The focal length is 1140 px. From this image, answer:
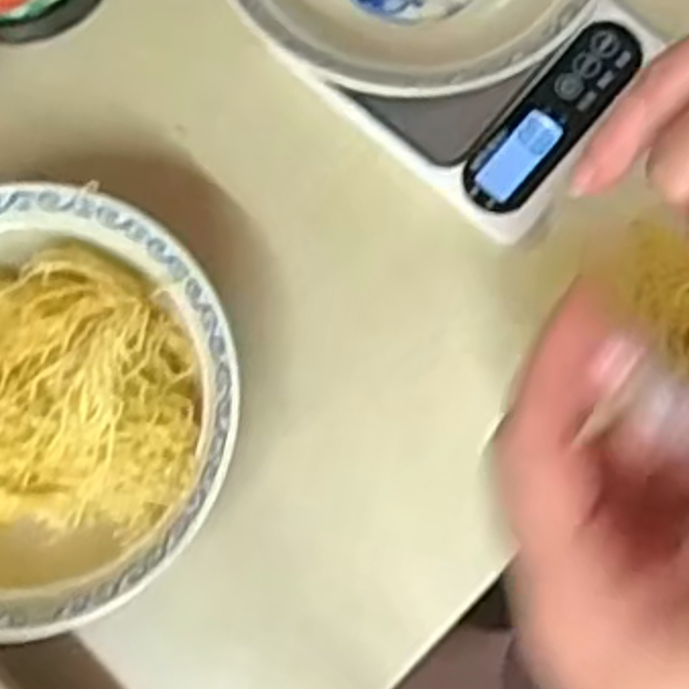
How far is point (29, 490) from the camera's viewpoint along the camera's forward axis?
51.6 centimetres

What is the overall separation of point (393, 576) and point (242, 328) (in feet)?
0.468

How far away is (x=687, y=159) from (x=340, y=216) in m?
0.317

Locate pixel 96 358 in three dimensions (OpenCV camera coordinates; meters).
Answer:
(-0.102, 0.005, 0.473)

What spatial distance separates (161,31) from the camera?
0.575 meters

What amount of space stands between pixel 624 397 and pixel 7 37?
403 millimetres

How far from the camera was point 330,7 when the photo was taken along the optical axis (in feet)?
1.706

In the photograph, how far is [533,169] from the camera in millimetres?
552

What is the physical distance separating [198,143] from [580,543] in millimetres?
363

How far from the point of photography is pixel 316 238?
57.7 cm

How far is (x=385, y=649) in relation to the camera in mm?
567

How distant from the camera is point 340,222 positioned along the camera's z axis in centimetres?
57.6

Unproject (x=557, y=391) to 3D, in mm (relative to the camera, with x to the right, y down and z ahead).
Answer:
(52, 11, 281)

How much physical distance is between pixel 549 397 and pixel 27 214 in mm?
306

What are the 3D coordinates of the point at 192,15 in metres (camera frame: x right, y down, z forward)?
(-0.079, -0.171, 0.578)

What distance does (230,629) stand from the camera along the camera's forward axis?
1.847 ft

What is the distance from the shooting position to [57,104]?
583 mm
